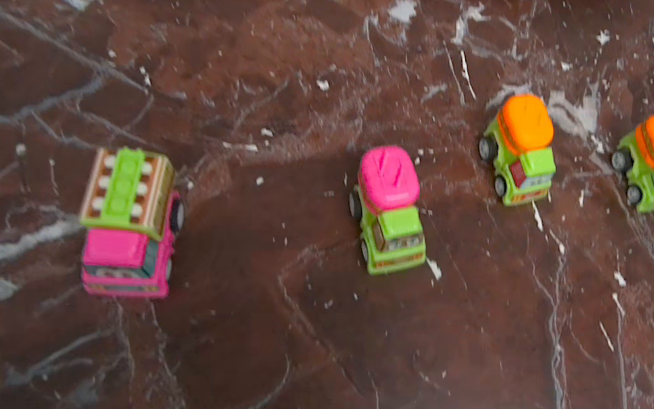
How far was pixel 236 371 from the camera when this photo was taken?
0.195 meters

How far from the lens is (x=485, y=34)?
281 mm

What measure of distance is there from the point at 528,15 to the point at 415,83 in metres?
0.112

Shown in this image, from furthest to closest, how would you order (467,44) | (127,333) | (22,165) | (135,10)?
(467,44), (135,10), (22,165), (127,333)

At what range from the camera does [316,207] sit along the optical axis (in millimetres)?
225

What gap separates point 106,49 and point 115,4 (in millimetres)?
26

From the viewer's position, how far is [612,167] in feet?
0.843

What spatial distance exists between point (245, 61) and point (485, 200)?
150 millimetres

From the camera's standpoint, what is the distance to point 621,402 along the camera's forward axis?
0.204 m

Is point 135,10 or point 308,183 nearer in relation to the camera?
point 308,183

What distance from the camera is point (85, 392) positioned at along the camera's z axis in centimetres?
18.9

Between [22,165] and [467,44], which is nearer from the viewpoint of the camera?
[22,165]

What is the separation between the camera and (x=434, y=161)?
0.796 ft

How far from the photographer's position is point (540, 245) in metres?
0.231

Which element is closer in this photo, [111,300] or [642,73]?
[111,300]

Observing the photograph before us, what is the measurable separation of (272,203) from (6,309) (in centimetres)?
10.8

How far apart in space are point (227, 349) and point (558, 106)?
240 millimetres

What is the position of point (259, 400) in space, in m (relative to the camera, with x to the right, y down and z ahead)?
(-0.027, 0.078, 0.192)

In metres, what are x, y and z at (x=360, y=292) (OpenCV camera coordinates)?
(0.018, 0.040, 0.212)

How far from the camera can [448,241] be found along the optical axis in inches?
8.90

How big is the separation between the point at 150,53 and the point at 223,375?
0.153 m

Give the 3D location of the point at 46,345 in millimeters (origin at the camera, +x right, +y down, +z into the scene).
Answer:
(-106, 52, 194)

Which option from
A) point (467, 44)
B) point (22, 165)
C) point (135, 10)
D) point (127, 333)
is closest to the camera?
point (127, 333)
